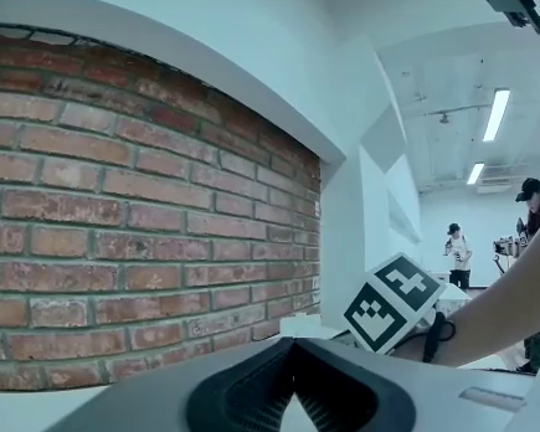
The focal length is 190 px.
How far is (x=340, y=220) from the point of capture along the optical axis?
69.3 cm

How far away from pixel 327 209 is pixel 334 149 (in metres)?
0.234

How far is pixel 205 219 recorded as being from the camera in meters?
0.419

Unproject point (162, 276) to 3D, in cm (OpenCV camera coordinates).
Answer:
(-21.4, 11.1, 33.1)

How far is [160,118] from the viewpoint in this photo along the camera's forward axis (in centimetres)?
37.3

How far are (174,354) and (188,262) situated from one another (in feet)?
0.653

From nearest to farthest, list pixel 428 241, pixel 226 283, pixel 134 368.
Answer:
pixel 134 368
pixel 226 283
pixel 428 241

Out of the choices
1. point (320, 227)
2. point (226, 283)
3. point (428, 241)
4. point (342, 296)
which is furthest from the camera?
point (428, 241)

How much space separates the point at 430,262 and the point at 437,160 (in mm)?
2266

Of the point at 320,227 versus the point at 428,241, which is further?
the point at 428,241

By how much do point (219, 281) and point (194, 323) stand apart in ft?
0.362

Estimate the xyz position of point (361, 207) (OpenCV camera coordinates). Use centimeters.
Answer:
(33.3, -3.7, 64.1)

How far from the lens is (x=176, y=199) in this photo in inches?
14.98

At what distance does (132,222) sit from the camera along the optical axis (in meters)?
0.313

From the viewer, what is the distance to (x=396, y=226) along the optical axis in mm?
2010

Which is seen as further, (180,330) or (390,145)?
(390,145)

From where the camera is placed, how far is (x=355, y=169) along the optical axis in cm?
68.5

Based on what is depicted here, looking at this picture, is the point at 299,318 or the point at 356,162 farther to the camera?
the point at 356,162

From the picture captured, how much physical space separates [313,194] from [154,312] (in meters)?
0.652

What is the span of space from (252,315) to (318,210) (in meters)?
0.486

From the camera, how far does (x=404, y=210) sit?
1.617 meters

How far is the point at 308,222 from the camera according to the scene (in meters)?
0.696

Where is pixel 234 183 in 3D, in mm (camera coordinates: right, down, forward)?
(-93, -86, 488)
